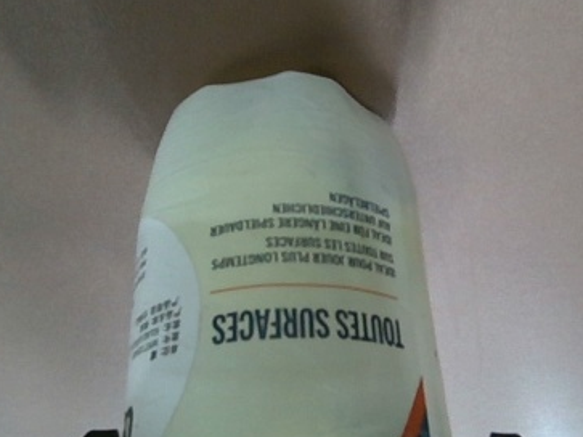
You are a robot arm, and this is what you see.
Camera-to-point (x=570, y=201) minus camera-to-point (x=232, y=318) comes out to 95 mm.
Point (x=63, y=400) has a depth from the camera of 369 mm.
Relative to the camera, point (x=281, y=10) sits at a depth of 154 mm.
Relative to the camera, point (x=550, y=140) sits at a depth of 193 mm.
